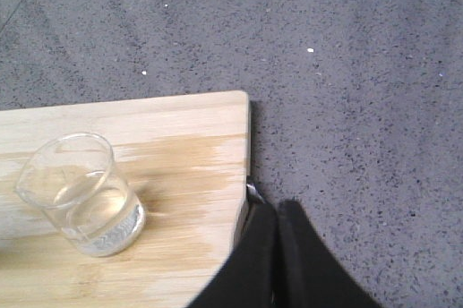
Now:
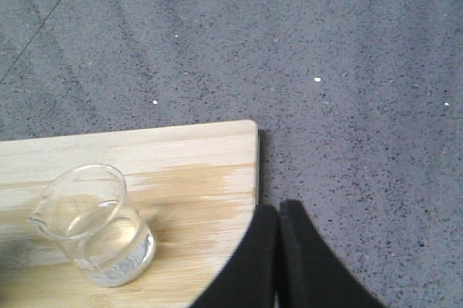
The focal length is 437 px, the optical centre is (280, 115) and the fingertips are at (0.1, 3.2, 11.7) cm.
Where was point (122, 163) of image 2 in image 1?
[110, 134]
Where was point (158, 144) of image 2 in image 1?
[148, 115]
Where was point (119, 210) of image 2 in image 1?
[107, 179]
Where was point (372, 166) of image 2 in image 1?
[365, 137]
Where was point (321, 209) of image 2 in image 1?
[313, 179]
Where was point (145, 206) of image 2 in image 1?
[135, 176]
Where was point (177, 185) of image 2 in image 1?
[167, 156]
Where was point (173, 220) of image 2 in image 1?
[163, 191]
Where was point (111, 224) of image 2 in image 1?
[99, 194]
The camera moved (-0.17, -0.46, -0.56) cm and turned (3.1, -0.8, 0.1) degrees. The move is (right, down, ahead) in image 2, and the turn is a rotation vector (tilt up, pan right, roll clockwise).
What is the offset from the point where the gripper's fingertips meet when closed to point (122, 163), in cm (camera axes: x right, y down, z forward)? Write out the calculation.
In image 1: (110, 134)
Lens distortion: small
With the camera's turn undone = (110, 134) rotated by (-3.1, 0.8, -0.1) degrees = (116, 158)
Parallax in x = 116 − 122 = -6 px, too small to triangulate
Estimated depth ≈ 33.6 cm
Right of the camera = (x − centre x) × depth ÷ focal length = (122 − 280) × 33.6 ÷ 437 = -12.1 cm
Down from the camera = (y − centre y) × depth ÷ focal length = (163 − 115) × 33.6 ÷ 437 = 3.7 cm
From the fingertips = (right, down, depth) − fingertips = (-12.1, 3.7, 33.6) − (0.1, 3.2, 11.7) = (-12.2, 0.5, 21.9) cm
Between the fingers? no
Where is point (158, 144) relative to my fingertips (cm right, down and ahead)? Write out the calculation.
In image 1: (148, 115)
Lens distortion: small
With the camera's turn undone = (148, 115) rotated by (-3.1, 0.8, -0.1) degrees = (154, 139)
Parallax in y = 139 − 144 = -5 px, too small to triangulate
Estimated depth ≈ 34.6 cm
Right of the camera = (x − centre x) × depth ÷ focal length = (158 − 280) × 34.6 ÷ 437 = -9.7 cm
Down from the camera = (y − centre y) × depth ÷ focal length = (144 − 115) × 34.6 ÷ 437 = 2.3 cm
From the fingertips = (right, down, depth) − fingertips = (-9.7, 2.3, 34.6) − (0.1, 3.2, 11.7) = (-9.8, -0.9, 22.9) cm
Between the fingers? no
